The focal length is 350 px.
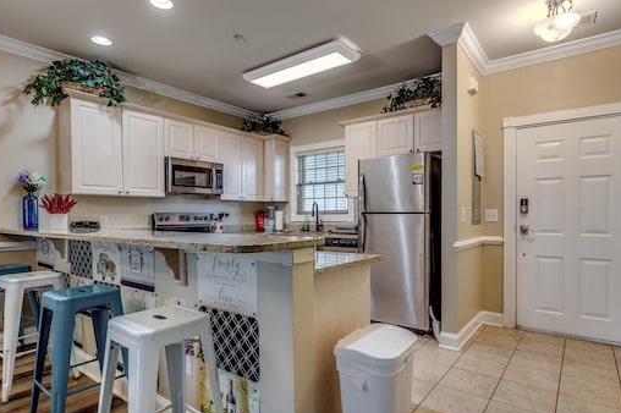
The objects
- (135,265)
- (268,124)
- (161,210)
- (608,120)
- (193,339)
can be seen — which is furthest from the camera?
(268,124)

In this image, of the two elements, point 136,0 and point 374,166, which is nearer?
point 136,0

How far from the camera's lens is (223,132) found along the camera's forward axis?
4652mm

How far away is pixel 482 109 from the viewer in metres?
3.62

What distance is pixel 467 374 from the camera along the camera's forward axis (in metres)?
2.54

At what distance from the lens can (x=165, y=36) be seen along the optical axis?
10.1 ft

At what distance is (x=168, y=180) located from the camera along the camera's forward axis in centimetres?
402

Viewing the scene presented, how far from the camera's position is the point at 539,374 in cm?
251

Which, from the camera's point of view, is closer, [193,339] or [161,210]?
[193,339]

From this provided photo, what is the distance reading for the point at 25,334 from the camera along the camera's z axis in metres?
3.28

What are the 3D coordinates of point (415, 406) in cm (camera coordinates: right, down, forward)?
(64, 121, 215)

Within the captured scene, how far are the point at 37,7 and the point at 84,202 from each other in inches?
69.2

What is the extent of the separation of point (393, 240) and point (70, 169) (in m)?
3.09

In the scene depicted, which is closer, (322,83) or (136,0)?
(136,0)

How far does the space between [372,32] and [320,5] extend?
60 cm

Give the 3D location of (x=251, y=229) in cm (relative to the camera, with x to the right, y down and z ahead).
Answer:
(-89, 34, 538)

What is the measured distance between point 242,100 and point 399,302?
3.31 m

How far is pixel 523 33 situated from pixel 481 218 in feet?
5.65

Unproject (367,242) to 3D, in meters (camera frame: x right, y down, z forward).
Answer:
(0.58, 0.36, 3.58)

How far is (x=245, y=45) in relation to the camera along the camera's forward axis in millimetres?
3243

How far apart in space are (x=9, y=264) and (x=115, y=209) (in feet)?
3.32

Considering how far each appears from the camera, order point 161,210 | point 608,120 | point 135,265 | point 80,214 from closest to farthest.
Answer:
point 135,265, point 608,120, point 80,214, point 161,210

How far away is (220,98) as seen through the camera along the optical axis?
4751mm
